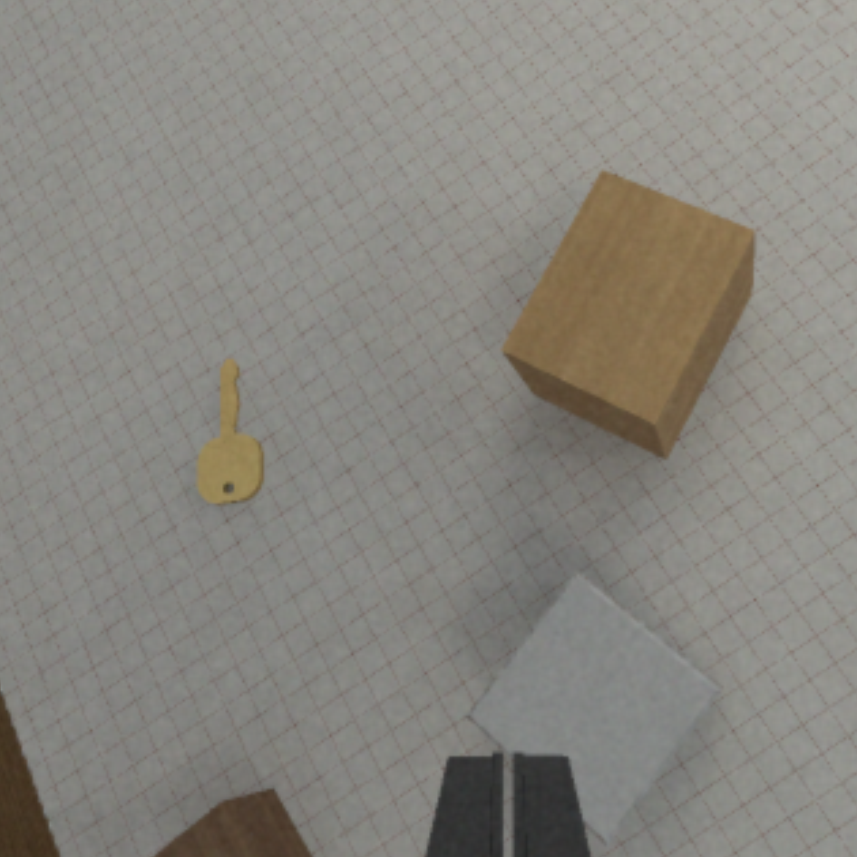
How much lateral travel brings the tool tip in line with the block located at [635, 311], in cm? 3.5 cm to the right.
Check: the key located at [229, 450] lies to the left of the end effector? Yes.
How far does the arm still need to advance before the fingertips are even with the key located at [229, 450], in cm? 22.6 cm.
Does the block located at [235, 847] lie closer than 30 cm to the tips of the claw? Yes.
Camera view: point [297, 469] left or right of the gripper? Left.
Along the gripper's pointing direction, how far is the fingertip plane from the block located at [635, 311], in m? 0.179 m.
